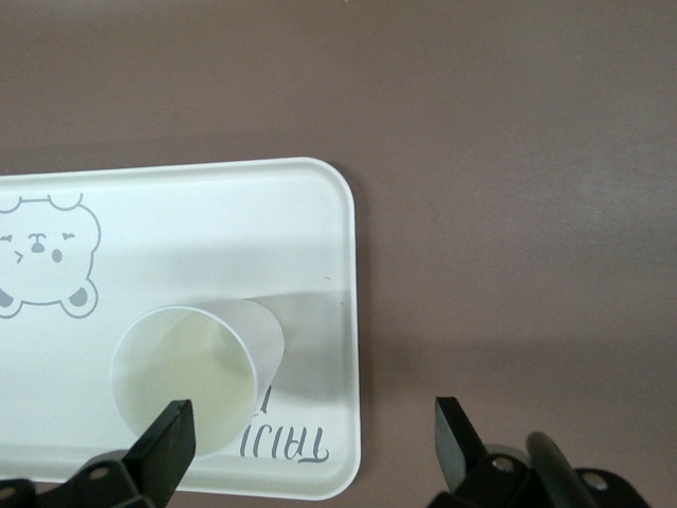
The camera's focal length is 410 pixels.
Query: From the viewpoint of someone looking out from the camera, is the cream bear tray near (x=102, y=248) on their right or left?
Result: left
Query: In an unaltered print of this photo, which half, right or left, should you tell a friend to check for the part of the cream bear tray near (x=102, y=248)?
Result: left
Query: To make the centring error on the cup near (x=213, y=355) worse, should the camera be rotated left or right?
Result: right
